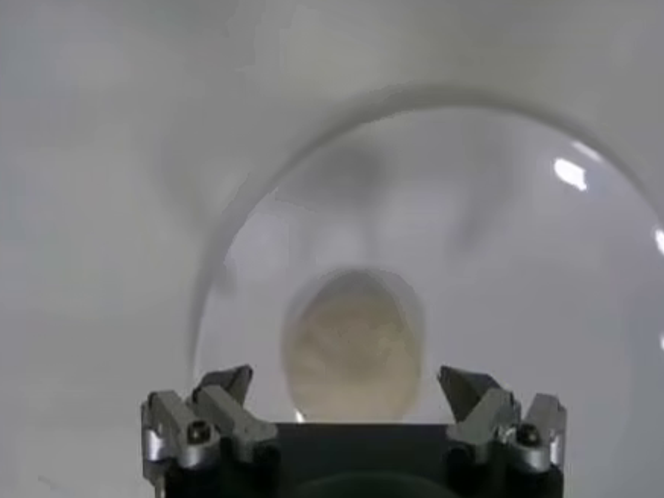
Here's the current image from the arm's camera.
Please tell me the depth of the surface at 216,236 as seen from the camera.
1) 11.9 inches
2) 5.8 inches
1
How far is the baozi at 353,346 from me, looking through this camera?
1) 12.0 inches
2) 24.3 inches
1
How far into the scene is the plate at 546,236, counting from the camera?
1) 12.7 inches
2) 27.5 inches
1
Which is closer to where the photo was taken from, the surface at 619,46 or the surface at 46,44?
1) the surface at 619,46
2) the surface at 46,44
2
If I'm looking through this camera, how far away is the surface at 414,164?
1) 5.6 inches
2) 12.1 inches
2
